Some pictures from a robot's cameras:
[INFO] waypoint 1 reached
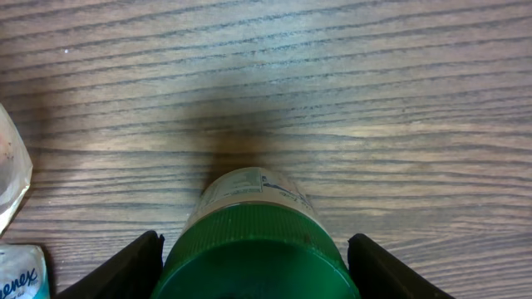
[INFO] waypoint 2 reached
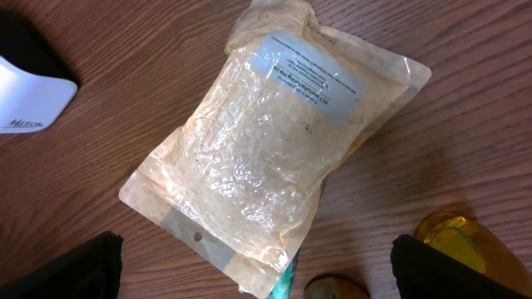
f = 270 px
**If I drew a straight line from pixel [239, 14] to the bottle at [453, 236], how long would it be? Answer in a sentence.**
Measured in 3D, the distance from pixel [239, 14] to the bottle at [453, 236] is 237 mm.

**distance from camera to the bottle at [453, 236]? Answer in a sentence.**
As far as I can tell, the bottle at [453, 236] is 191 mm from the camera.

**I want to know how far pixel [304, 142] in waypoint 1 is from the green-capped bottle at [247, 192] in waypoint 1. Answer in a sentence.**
The vector from pixel [304, 142] in waypoint 1 to the green-capped bottle at [247, 192] in waypoint 1 has a length of 60 mm.

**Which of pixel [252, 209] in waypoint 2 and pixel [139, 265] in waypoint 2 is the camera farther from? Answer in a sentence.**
Between pixel [252, 209] in waypoint 2 and pixel [139, 265] in waypoint 2, the greater distance from the camera belongs to pixel [139, 265] in waypoint 2.

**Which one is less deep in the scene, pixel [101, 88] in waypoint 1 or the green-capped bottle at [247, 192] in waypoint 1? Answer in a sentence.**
Comparing how far pixel [101, 88] in waypoint 1 and the green-capped bottle at [247, 192] in waypoint 1 are from the camera, the nearer is the green-capped bottle at [247, 192] in waypoint 1.

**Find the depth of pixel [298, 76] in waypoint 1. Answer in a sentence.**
The range from the camera to pixel [298, 76] in waypoint 1 is 148 mm.

